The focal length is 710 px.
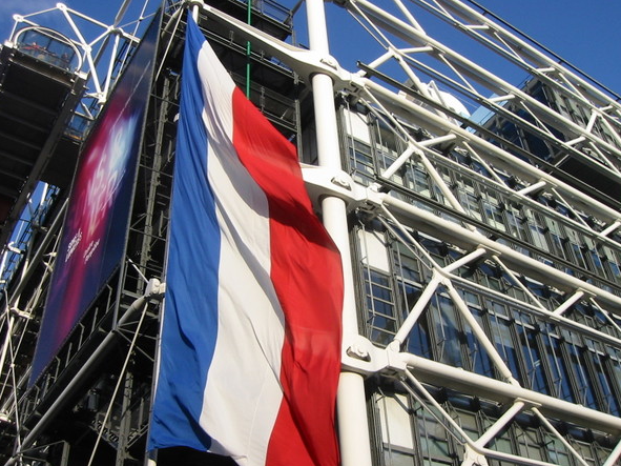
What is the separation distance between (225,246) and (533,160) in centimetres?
1460

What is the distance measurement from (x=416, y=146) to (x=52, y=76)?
52.5 feet

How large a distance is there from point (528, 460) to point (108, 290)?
1020 centimetres

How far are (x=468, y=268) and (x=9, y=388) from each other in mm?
18426

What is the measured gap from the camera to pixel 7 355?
28480 millimetres

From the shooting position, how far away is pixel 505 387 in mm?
15660

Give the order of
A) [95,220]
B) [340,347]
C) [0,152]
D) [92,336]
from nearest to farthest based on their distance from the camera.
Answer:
[340,347] → [92,336] → [95,220] → [0,152]

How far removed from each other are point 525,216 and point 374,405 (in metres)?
11.1

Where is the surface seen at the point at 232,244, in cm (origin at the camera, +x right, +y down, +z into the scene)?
(-150, 22, 1368)

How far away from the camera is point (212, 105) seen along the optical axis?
15341mm

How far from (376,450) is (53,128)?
71.0 feet

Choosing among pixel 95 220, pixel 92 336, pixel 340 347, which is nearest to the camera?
pixel 340 347

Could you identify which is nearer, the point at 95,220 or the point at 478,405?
the point at 478,405

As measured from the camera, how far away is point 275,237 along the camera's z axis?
569 inches

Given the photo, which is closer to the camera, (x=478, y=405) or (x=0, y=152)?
(x=478, y=405)

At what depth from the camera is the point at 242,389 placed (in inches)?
457

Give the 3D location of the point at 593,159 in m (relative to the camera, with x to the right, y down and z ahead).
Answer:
(11.43, -2.97, 28.70)

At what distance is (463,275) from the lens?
18.8 meters

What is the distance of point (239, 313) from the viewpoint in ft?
41.7

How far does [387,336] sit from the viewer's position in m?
15.5

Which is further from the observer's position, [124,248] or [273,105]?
[273,105]

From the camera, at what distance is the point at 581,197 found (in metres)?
24.4

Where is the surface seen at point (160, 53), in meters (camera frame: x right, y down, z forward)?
(-4.49, -5.37, 21.23)
